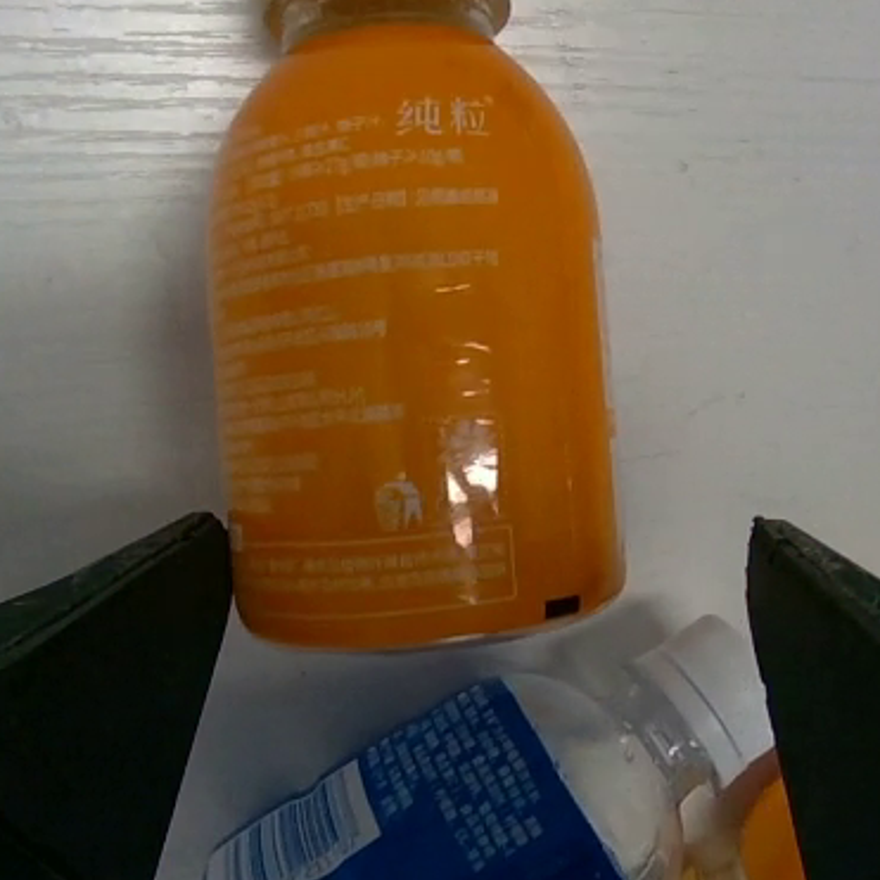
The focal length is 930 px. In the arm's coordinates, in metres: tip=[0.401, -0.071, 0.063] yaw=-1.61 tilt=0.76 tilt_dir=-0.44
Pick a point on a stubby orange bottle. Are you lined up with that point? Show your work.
Stubby orange bottle: pixel (418, 430)
Spot straight below the gripper: (484, 538)
Error right in the picture ≈ -0.015 m
Error up in the picture ≈ 0.022 m
Picture right, in the arm's axes = (cos(yaw), sin(yaw)) = (cos(-1.61), sin(-1.61)) = (-0.039, -0.999)
Picture up, in the arm's axes = (-sin(yaw), cos(yaw)) = (0.999, -0.039)
Move = error right × picture right + error up × picture up = -0.015 × (-0.039, -0.999) + 0.022 × (0.999, -0.039) = (0.023, 0.014) m
Goal = tip + move = (0.401, -0.071) + (0.023, 0.014) = (0.424, -0.057) m
Distance to move = √(0.023² + 0.014²) = 0.027 m
Lined up (within 0.02 m)? 0.027 ≥ 0.02, so no
